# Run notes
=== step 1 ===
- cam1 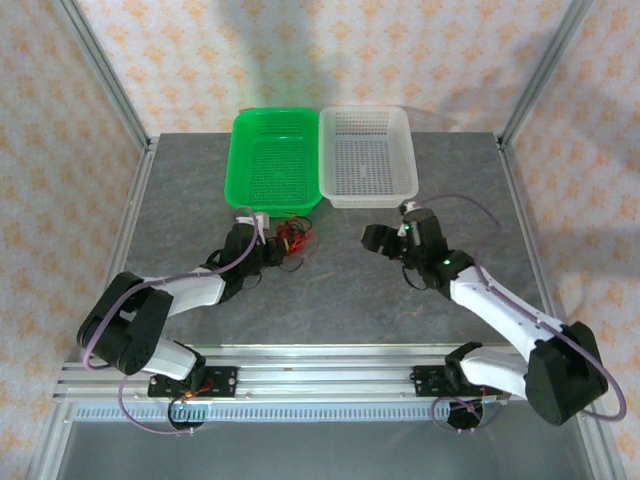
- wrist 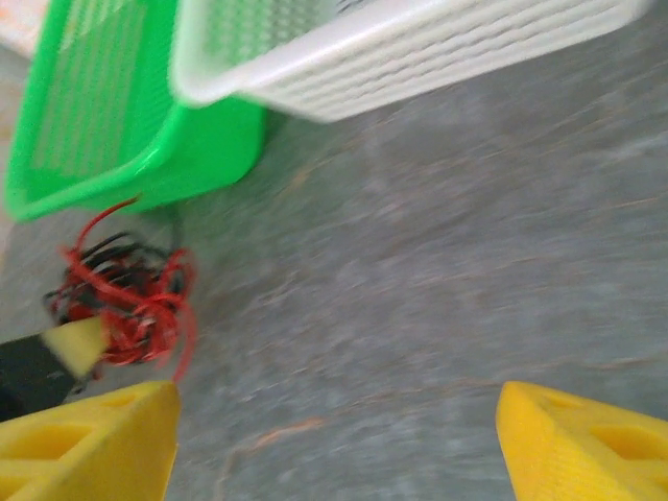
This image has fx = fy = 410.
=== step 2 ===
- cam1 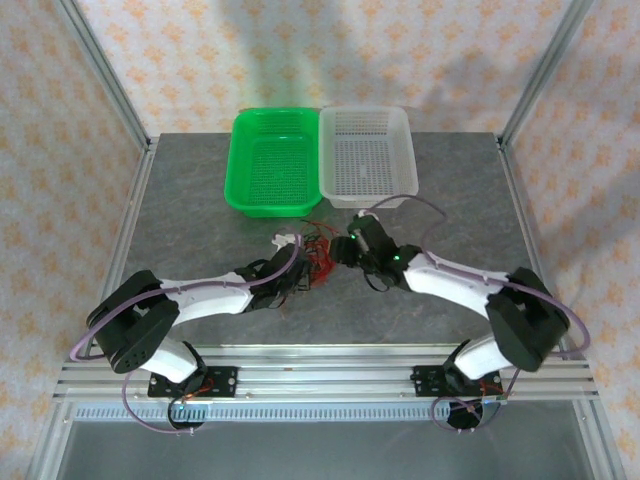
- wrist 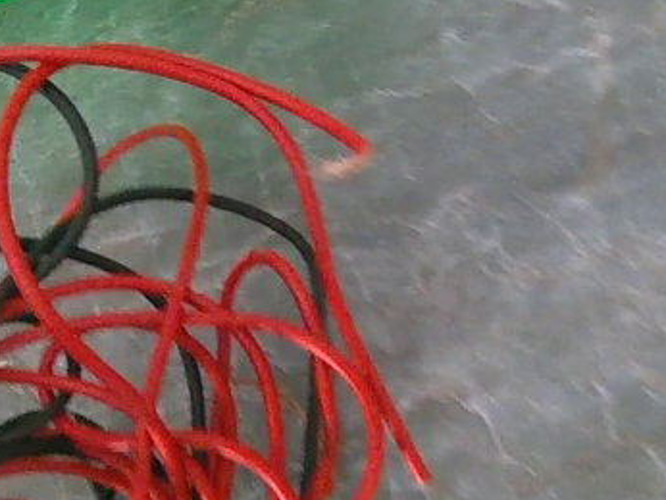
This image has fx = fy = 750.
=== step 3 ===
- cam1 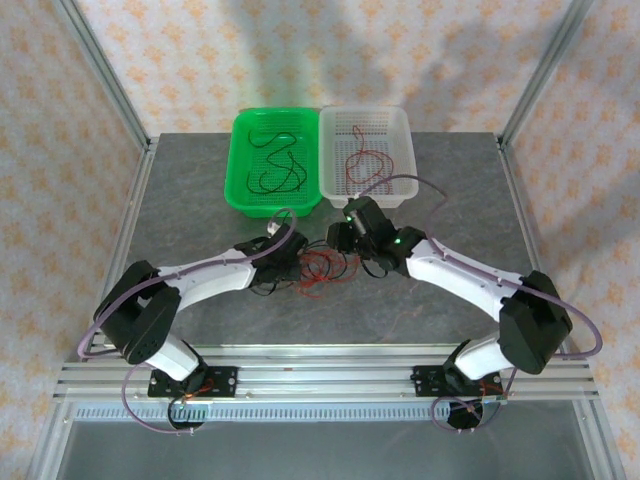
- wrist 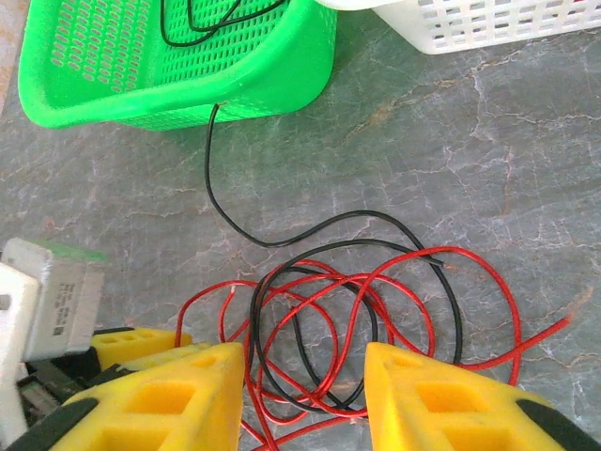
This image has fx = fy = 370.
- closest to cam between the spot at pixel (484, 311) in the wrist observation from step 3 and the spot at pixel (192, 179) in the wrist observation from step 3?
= spot at pixel (484, 311) in the wrist observation from step 3
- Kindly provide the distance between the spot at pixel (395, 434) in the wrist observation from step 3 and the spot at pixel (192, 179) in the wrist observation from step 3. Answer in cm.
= 28.6
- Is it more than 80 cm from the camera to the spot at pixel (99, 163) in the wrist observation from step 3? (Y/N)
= N
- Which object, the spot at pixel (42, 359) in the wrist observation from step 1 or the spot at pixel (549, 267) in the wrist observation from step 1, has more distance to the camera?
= spot at pixel (42, 359) in the wrist observation from step 1
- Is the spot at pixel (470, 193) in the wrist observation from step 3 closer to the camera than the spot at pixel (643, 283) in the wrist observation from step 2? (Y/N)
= N
